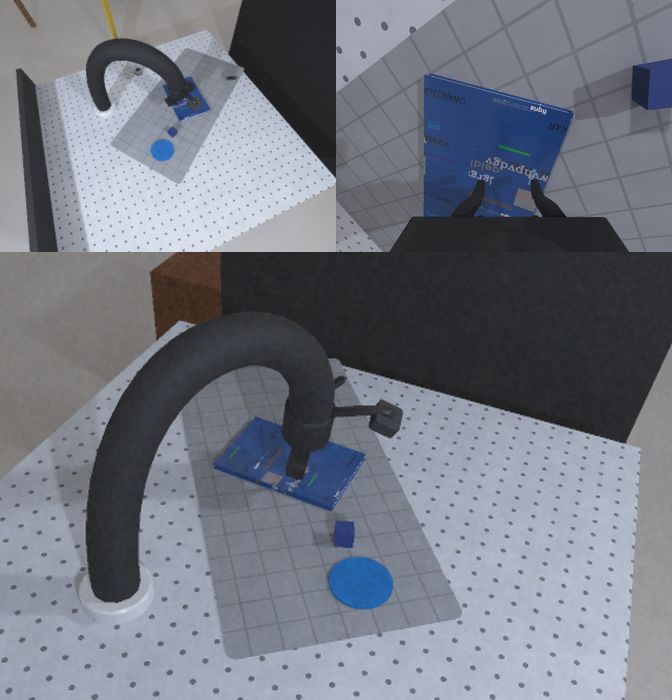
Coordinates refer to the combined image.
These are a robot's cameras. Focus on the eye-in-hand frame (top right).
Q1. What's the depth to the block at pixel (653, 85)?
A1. around 11.4 centimetres

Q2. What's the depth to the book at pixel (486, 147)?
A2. around 18.2 centimetres

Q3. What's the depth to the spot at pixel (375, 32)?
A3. around 17.5 centimetres

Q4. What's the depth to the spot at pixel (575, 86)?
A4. around 15.0 centimetres

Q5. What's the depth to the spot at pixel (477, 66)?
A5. around 16.2 centimetres

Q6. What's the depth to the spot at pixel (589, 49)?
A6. around 13.7 centimetres

